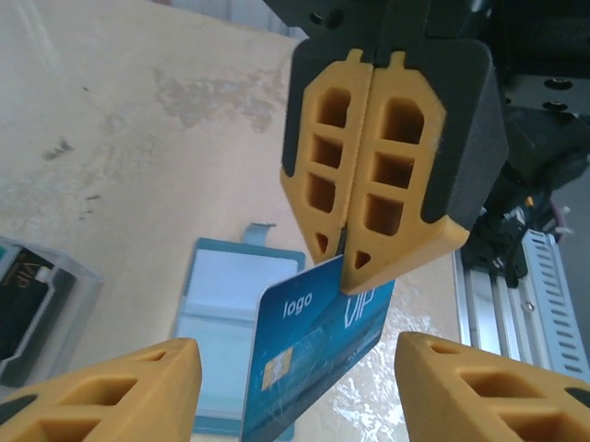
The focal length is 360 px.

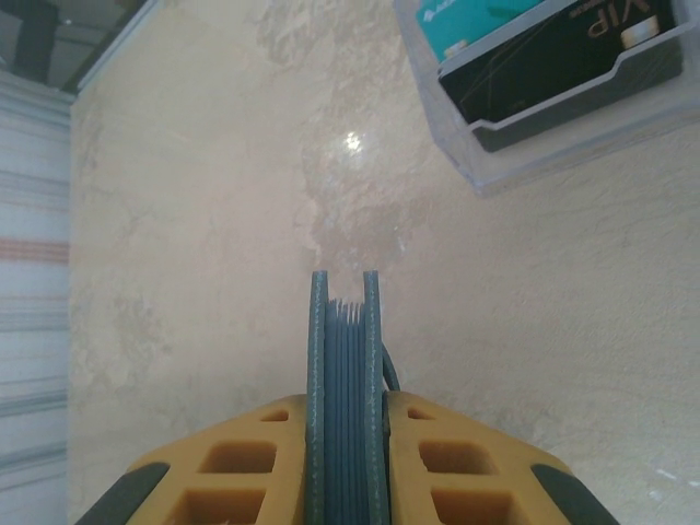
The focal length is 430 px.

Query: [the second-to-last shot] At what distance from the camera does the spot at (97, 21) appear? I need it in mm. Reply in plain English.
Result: Looks like 501mm.
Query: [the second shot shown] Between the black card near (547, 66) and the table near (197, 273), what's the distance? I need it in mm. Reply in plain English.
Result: 338mm
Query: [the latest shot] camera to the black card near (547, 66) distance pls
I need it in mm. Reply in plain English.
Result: The black card near (547, 66) sits about 181mm away.
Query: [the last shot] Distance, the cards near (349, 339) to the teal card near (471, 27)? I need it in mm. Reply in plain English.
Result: roughly 175mm
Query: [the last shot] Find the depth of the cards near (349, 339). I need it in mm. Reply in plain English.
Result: 87mm.
